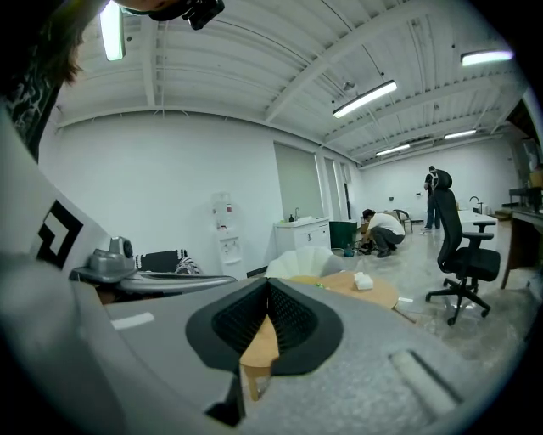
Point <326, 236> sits 7.3 feet from the camera.
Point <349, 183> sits 13.1 feet from the camera.
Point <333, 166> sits 12.0 feet from the camera.
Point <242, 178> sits 6.4 feet from the camera.
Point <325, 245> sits 7.2 feet from the camera.
